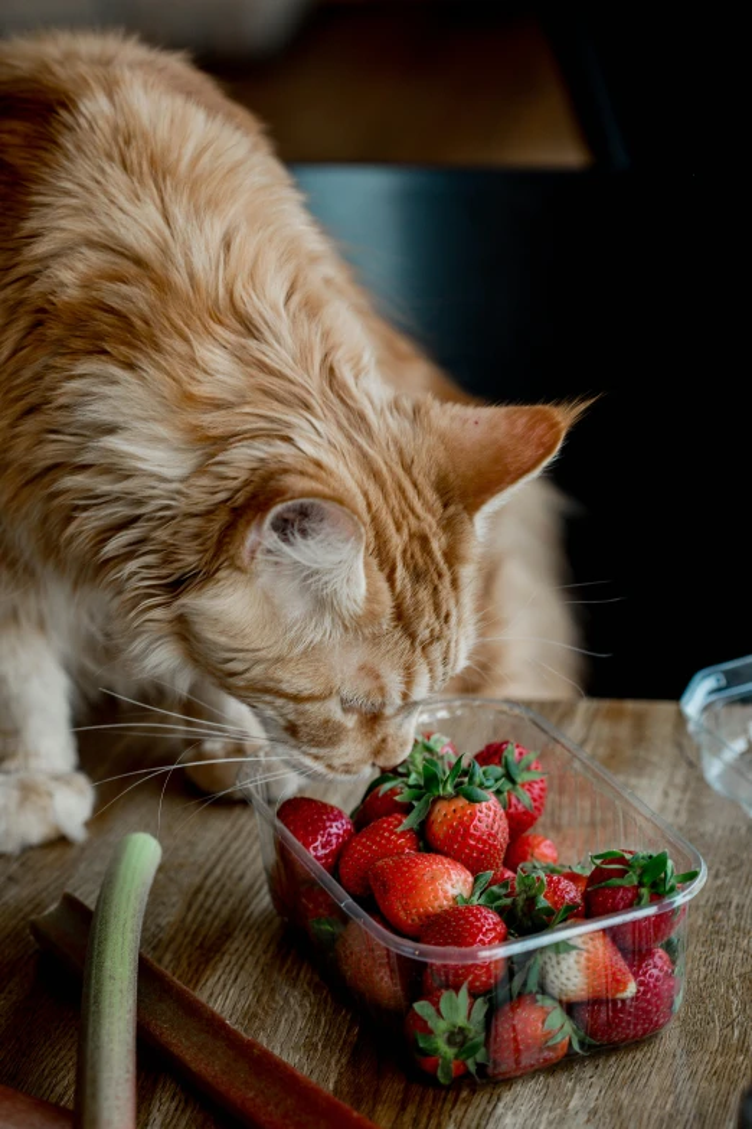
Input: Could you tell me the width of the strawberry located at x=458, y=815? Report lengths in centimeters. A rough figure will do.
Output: 3 cm
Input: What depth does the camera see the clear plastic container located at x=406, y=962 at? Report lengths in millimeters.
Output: 664 mm
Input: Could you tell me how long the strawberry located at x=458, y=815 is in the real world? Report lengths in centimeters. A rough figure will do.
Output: 5 cm
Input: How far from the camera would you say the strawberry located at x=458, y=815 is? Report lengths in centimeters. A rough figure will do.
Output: 71 cm
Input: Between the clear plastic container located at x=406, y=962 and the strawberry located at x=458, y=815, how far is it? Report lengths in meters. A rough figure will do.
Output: 0.07 m
